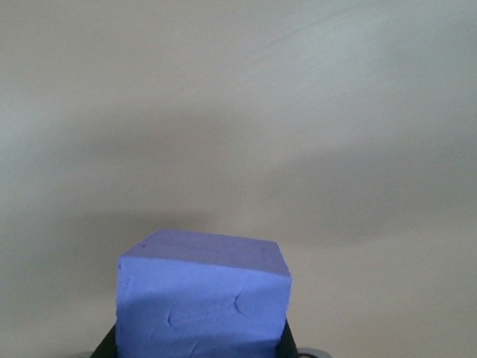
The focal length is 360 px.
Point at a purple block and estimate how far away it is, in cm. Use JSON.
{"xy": [203, 297], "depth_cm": 11.9}
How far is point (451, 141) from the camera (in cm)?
27.1
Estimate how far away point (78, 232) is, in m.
0.286
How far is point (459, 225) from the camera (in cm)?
28.8
